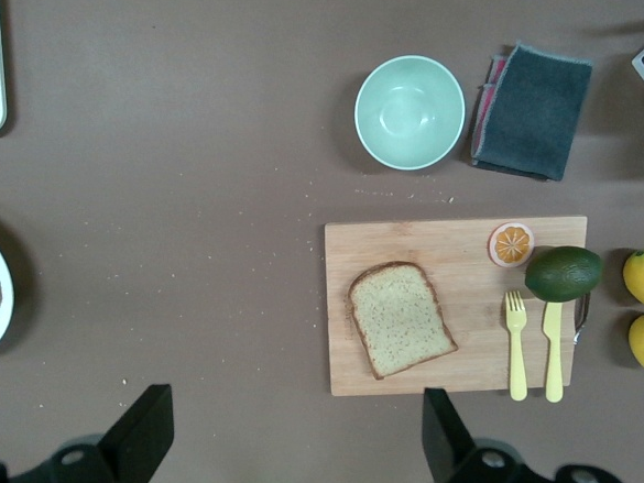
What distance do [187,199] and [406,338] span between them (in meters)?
0.328

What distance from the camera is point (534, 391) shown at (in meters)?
0.588

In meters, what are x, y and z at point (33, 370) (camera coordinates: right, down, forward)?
(-0.400, 0.179, 0.592)

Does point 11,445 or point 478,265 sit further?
point 11,445

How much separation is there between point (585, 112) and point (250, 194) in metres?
0.422

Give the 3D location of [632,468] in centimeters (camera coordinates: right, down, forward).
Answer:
(45.7, 33.4, 61.2)

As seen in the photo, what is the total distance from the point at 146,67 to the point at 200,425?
481mm

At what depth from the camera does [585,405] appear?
0.592 meters

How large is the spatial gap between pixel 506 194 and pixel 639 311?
25.0cm

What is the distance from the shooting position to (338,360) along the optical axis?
570 mm

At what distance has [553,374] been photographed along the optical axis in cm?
56.6

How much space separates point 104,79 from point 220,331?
344 mm

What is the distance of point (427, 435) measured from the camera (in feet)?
0.453

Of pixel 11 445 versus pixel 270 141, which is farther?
pixel 11 445

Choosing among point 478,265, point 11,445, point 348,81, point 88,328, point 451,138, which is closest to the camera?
point 451,138

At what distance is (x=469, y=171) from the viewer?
0.525 meters

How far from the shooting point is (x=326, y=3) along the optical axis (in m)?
0.487

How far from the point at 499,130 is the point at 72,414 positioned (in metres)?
0.687

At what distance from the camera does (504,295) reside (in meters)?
0.545

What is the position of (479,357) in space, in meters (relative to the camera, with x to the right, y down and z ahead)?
(0.212, 0.156, 0.567)

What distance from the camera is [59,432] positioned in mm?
613

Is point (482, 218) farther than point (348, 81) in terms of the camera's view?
Yes

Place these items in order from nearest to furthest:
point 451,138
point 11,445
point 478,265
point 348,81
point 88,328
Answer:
1. point 451,138
2. point 348,81
3. point 478,265
4. point 88,328
5. point 11,445
